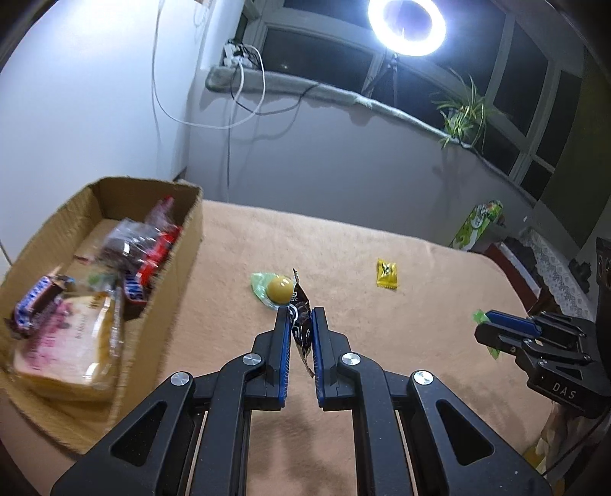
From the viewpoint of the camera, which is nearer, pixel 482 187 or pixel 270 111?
pixel 270 111

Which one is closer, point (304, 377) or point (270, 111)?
point (304, 377)

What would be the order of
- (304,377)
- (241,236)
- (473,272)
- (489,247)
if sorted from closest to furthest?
(304,377), (241,236), (473,272), (489,247)

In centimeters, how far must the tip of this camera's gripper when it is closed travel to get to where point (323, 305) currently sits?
10.7

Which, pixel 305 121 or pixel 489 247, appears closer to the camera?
pixel 305 121

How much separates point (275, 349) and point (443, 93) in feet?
3.078

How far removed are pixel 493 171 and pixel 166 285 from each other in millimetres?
1067

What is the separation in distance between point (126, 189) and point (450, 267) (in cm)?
49.9

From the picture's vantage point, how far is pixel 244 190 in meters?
0.726

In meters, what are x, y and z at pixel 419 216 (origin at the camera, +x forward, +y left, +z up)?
(0.805, -0.452, 0.146)

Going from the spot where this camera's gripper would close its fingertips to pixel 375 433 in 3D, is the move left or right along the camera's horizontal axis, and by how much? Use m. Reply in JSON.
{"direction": "right", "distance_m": 0.018}

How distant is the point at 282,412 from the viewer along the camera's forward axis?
5.74 inches

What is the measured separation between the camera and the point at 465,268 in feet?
1.190

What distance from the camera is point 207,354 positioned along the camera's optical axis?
165 mm

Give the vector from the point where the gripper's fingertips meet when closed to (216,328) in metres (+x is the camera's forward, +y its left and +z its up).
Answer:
(0.055, 0.072, -0.029)

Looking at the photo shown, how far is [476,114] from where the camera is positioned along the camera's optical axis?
0.511 meters

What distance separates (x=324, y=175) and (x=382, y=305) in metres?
0.541

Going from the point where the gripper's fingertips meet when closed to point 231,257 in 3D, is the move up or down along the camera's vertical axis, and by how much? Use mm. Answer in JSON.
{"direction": "up", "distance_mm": 32}

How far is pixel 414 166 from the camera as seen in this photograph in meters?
0.674

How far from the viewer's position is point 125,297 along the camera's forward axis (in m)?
0.158

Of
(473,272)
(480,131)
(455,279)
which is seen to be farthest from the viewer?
(480,131)

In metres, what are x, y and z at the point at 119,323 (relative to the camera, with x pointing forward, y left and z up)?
(0.136, 0.141, -0.054)

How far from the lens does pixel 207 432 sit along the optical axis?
1.65 inches

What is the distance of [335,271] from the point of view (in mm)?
275

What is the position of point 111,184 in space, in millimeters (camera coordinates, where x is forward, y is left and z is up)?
(208, 231, 85)

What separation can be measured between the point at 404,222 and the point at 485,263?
17.45 inches

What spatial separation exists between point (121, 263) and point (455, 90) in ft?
3.384
